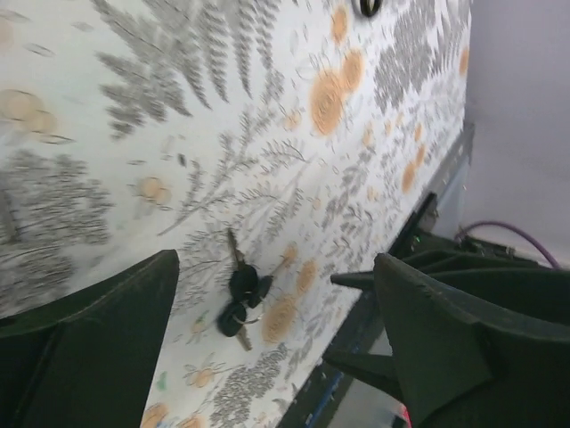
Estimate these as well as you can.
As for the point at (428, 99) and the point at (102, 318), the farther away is the point at (428, 99).
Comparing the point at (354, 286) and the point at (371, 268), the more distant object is the point at (371, 268).
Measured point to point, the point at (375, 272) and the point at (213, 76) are 124 mm apart.
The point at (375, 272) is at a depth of 149 mm.
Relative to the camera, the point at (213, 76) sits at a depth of 176 mm.
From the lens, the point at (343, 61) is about 263 mm away.
